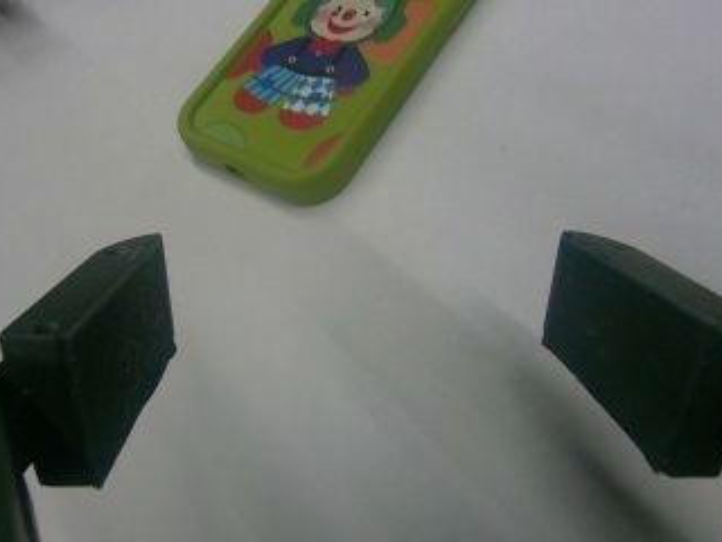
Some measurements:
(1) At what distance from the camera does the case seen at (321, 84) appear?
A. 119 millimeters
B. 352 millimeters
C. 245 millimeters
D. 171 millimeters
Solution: D. 171 millimeters
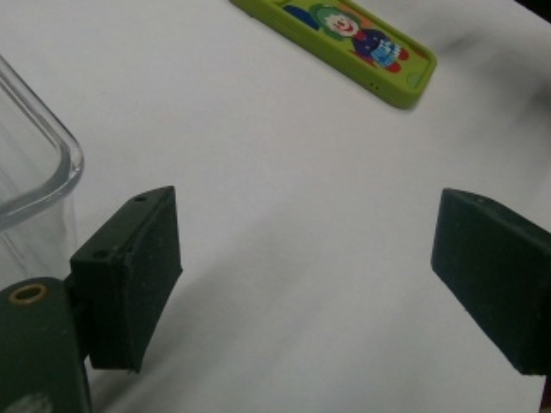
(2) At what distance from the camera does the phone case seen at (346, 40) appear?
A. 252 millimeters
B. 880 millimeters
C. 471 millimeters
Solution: A. 252 millimeters
